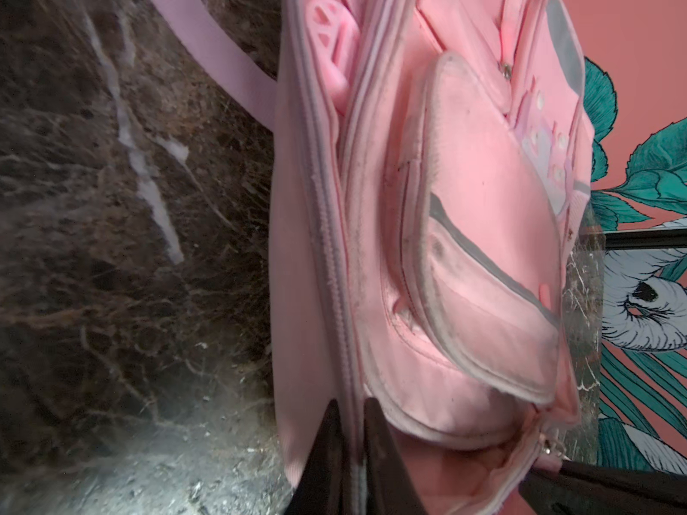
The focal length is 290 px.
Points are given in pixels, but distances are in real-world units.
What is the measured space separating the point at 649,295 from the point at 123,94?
899mm

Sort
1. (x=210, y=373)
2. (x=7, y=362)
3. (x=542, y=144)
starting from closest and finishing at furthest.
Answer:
(x=7, y=362)
(x=210, y=373)
(x=542, y=144)

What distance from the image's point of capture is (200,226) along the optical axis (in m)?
0.121

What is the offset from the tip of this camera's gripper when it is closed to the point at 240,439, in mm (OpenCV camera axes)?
(-47, 26, 34)

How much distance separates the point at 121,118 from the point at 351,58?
0.303 feet

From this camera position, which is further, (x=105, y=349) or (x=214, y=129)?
(x=214, y=129)

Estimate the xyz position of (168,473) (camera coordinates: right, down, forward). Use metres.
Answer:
(-0.066, 0.076, 0.114)

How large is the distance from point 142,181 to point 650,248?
0.926 metres

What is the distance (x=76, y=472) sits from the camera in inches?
3.86

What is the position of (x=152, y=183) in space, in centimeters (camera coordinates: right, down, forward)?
(-7.2, -2.6, 11.1)

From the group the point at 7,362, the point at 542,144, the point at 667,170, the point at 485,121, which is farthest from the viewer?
the point at 667,170

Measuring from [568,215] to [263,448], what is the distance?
319mm

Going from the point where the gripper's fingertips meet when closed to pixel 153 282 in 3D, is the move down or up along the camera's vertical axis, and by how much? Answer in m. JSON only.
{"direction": "up", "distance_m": 0.039}

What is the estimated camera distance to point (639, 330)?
596mm

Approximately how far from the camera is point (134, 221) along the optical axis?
108 mm

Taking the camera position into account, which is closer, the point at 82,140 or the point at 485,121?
the point at 82,140

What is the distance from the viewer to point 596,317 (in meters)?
0.549

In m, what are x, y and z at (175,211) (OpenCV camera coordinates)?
(-0.066, -0.017, 0.116)

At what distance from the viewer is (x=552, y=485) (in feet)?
0.496

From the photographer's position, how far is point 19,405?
3.56 inches

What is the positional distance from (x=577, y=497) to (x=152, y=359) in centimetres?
20.6

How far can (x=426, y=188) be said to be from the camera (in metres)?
0.122

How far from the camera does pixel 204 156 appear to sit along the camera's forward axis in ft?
0.402

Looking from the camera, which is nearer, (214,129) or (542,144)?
(214,129)

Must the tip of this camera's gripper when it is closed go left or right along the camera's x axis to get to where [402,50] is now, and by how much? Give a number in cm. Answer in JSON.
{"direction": "right", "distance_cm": 2.4}

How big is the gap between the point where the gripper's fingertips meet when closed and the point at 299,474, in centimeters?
4.4

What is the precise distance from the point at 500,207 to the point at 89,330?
0.197m
